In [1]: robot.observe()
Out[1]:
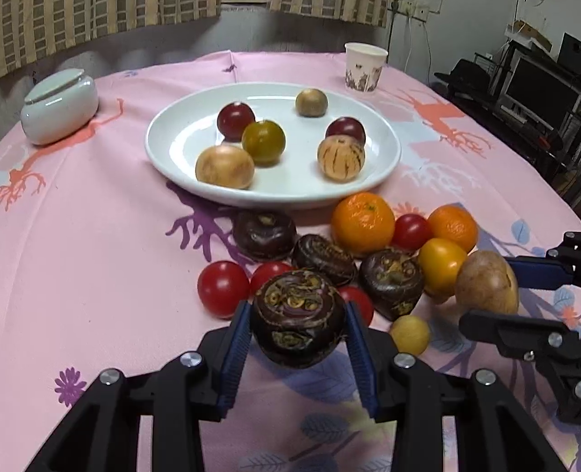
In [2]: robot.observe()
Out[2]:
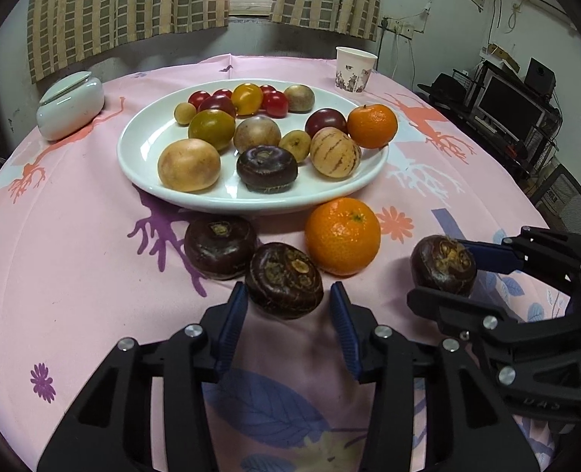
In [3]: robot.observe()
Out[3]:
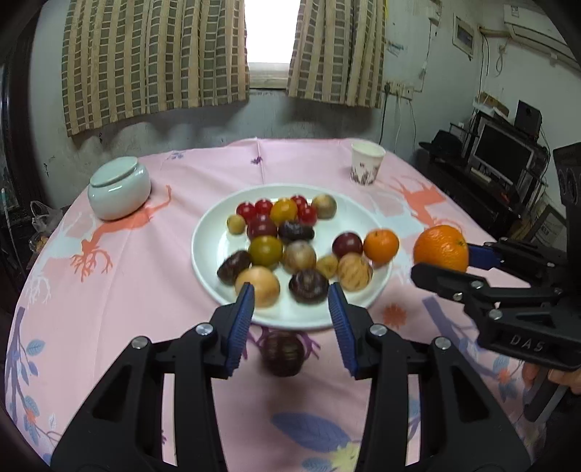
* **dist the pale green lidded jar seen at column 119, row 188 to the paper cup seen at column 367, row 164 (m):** 0.46
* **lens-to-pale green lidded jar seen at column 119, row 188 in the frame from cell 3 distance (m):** 0.30
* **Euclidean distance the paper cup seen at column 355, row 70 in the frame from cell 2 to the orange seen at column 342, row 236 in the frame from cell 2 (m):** 0.34
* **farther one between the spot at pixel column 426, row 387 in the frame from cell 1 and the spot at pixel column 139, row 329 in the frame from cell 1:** spot at pixel column 139, row 329 in the frame from cell 1
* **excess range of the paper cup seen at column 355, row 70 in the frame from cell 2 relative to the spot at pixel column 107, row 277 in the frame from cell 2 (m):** 0.19
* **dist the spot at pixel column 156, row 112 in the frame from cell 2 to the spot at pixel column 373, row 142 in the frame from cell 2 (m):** 0.23
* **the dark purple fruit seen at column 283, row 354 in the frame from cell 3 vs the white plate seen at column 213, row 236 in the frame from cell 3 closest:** dark purple fruit
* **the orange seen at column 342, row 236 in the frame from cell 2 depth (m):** 0.12
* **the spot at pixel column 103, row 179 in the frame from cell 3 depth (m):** 0.28
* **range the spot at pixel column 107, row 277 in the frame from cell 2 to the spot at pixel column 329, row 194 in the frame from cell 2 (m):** 0.15
